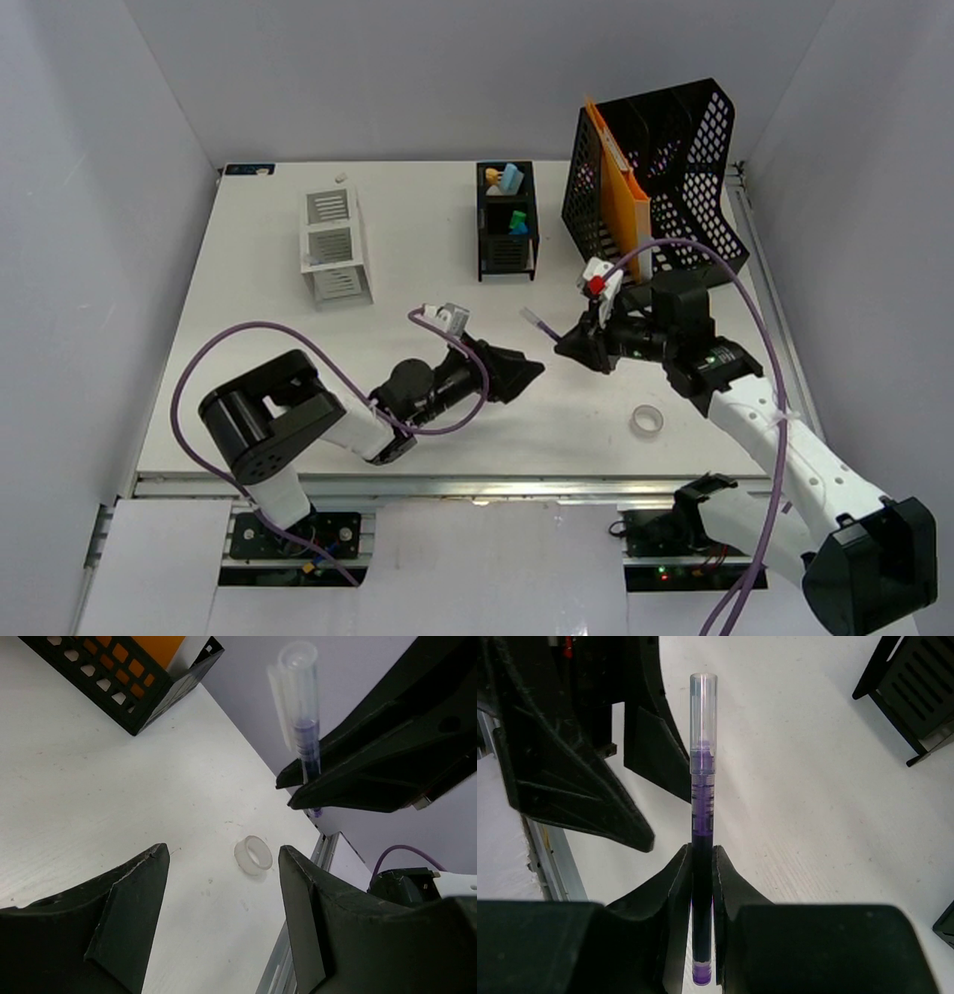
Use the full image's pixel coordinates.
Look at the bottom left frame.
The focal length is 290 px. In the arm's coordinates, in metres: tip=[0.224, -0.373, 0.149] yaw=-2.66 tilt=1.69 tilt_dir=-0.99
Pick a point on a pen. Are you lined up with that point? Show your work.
Pen: pixel (298, 703)
Going straight down, the gripper lands at: (107, 937)
Gap right in the image ≈ -0.030 m, ignoring height (the point only appears right of the landing spot because of the viewpoint)
Gap up in the image ≈ -0.002 m
Image right, in the arm's axes = (cos(yaw), sin(yaw)) = (cos(-2.66), sin(-2.66)) = (-0.886, -0.463)
Image up, in the arm's axes = (-sin(yaw), cos(yaw)) = (0.463, -0.886)
Move = gap right × image right + gap up × image up = -0.030 × (-0.886, -0.463) + (-0.002) × (0.463, -0.886) = (0.026, 0.016) m
Goal = tip + move = (0.224, -0.373) + (0.026, 0.016) = (0.250, -0.357) m
Distance to move = √(0.026² + 0.016²) = 0.031 m
Lined up (within 0.02 m)? 0.031 ≥ 0.02, so no
